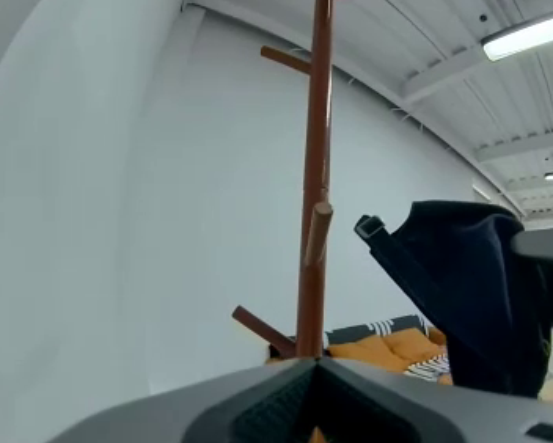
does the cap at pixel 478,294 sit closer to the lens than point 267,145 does Yes.
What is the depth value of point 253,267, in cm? Its depth is about 123 centimetres.
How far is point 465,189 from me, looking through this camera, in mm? It's about 2414 millimetres away.
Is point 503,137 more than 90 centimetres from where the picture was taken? Yes.
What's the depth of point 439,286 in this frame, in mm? 177 millimetres from the camera.
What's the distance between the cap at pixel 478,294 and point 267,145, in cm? They're about 129 centimetres apart.
